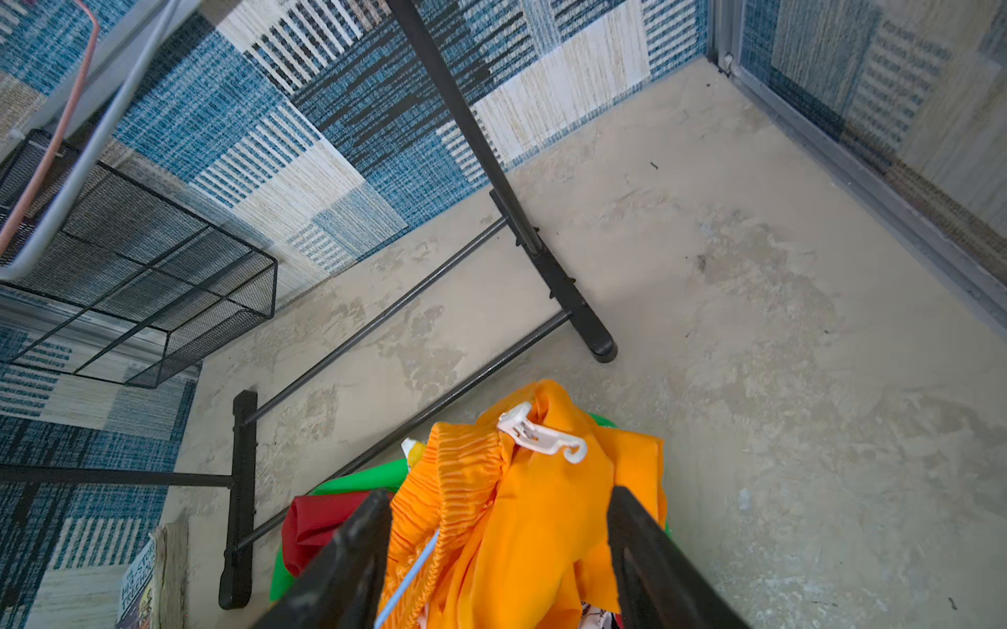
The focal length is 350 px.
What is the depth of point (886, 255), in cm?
31.6
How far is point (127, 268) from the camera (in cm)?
60.9
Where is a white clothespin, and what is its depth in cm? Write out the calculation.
Position in the image: (536, 437)
Edge pixels: (506, 412), (579, 461)
Span in the image = √((579 − 506)² + (461 − 412)²) = 88 px
Physical span ≈ 4.7 cm
Distance from the camera = focal length × physical span ÷ span in the image = 350 × 4.7 ÷ 88 = 18.7 cm
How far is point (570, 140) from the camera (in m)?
0.56
